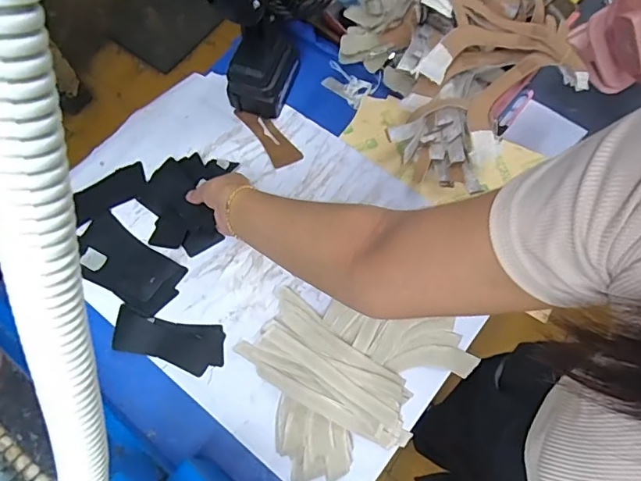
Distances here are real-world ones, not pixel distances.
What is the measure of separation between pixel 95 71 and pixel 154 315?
133.1cm

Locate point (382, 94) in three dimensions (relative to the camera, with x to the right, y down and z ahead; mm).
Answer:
(91, -212, 715)

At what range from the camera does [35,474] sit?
0.468 m

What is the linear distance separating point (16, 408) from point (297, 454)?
0.968 feet

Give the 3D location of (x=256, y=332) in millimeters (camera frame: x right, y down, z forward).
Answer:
(-81, 115, 618)

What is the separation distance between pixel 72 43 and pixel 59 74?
1.010 feet

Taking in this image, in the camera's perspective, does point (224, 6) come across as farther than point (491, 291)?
Yes

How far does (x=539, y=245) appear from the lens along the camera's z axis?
0.243 metres

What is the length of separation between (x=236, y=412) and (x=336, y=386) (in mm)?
124

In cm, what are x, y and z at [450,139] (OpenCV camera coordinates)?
(15.1, -11.8, 57.5)

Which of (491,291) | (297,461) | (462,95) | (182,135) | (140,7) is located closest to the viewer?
(491,291)

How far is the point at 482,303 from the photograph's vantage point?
0.301m

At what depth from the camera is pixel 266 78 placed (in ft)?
2.140

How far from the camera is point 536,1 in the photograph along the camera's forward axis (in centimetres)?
65.3

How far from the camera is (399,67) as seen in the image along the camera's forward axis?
59.4 cm

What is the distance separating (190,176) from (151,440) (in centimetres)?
33.2

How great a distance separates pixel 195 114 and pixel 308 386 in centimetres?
42.2

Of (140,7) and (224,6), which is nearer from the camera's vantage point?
(224,6)

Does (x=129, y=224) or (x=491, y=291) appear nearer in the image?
(x=491, y=291)

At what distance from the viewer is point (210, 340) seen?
0.614 meters

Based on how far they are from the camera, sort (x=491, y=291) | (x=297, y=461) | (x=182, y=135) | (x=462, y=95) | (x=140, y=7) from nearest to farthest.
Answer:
(x=491, y=291)
(x=297, y=461)
(x=462, y=95)
(x=182, y=135)
(x=140, y=7)

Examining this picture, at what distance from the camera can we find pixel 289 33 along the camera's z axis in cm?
74.9

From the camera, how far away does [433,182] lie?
665 millimetres
